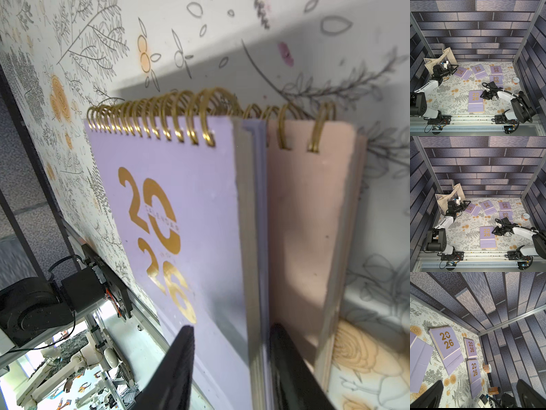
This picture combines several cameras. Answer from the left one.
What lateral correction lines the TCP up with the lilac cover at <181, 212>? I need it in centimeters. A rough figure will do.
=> 2 centimeters to the left.
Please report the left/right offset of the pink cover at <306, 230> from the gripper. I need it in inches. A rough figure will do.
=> 1 inch to the right.
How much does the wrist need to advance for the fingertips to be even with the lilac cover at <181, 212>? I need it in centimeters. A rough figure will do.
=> Approximately 2 centimeters.
